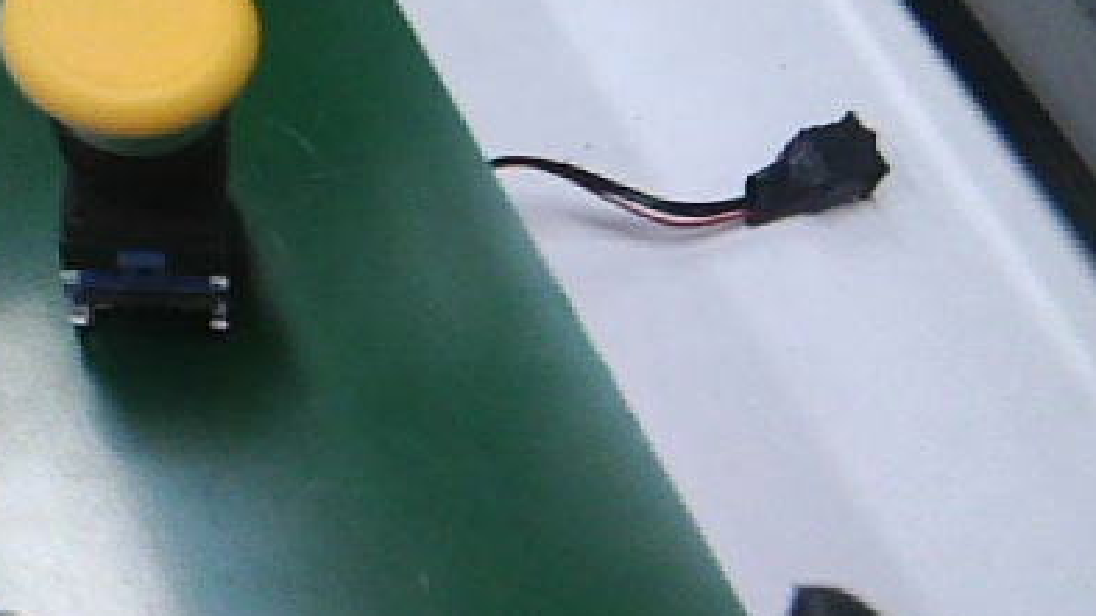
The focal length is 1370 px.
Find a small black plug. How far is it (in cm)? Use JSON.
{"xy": [832, 168], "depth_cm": 37.1}
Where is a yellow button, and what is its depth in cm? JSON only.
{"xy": [124, 18], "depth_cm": 19.1}
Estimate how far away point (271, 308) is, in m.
0.267
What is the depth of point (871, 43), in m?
0.408
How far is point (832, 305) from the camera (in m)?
0.365
